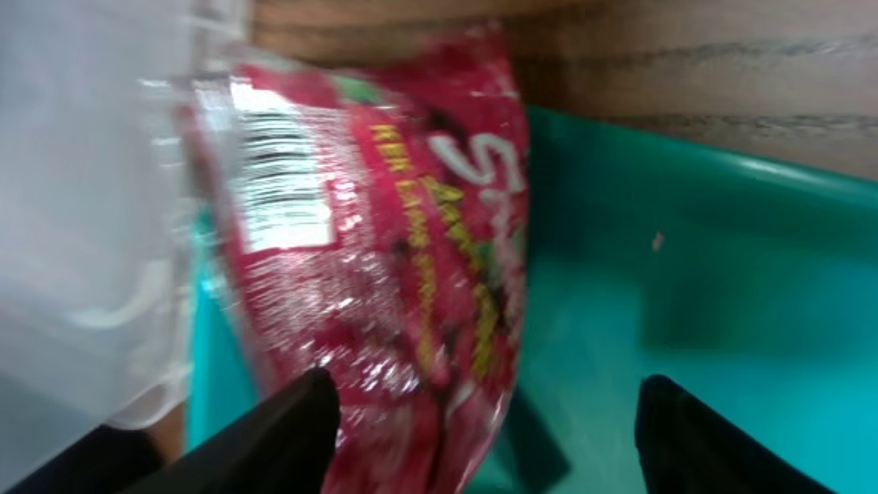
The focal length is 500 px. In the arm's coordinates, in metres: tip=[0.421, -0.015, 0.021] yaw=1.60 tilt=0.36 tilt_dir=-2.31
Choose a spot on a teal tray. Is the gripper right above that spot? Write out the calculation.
Teal tray: at (794, 305)
Spot straight below the gripper: (489, 388)
Gap right in the image ≈ 0.059 m
Gap up in the image ≈ 0.015 m
Image right, in the arm's axes = (cos(yaw), sin(yaw)) = (cos(1.60), sin(1.60)) = (-0.029, 1.000)
Image up, in the arm's axes = (-sin(yaw), cos(yaw)) = (-1.000, -0.029)
Move = gap right × image right + gap up × image up = 0.059 × (-0.029, 1.000) + 0.015 × (-1.000, -0.029) = (-0.017, 0.059) m
Target = tip + move = (0.421, -0.015) + (-0.017, 0.059) = (0.404, 0.044) m
Length of the move = √((-0.017)² + 0.059²) = 0.061 m
Lined up (within 0.02 m)? 0.061 ≥ 0.02, so no
